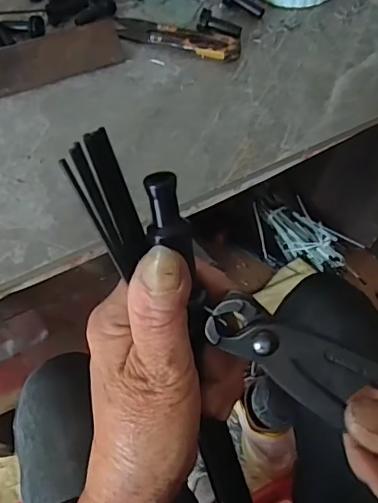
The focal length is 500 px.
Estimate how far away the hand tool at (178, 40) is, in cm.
43.0
